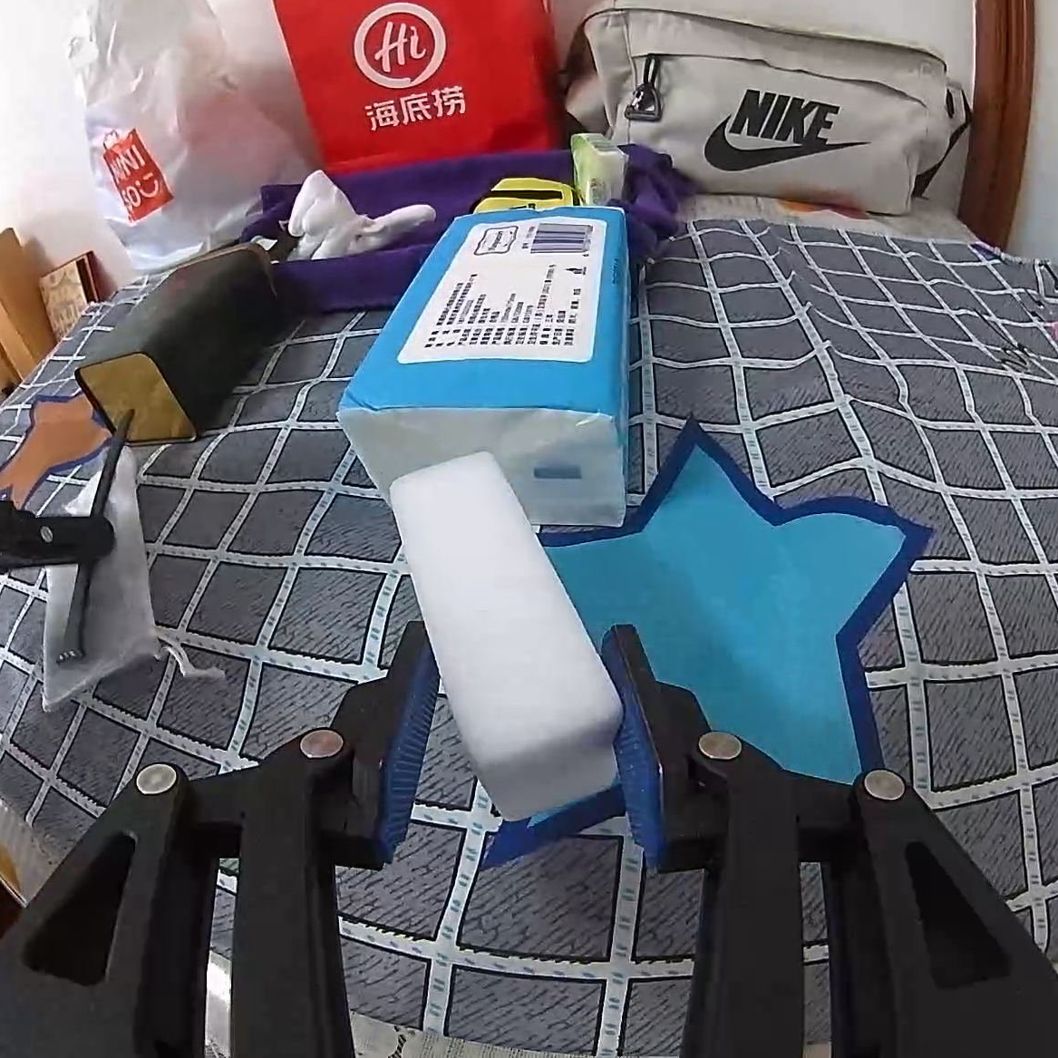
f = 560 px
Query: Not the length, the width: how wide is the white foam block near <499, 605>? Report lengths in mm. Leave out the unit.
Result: 29
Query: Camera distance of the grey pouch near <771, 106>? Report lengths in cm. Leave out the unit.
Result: 33.2
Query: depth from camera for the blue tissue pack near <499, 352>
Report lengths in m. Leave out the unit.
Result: 0.172
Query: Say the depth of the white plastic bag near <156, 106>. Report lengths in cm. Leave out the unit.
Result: 32.9
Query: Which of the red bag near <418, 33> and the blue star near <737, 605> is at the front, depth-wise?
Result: blue star
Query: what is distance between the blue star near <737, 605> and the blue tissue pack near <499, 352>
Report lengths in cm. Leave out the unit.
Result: 10.8
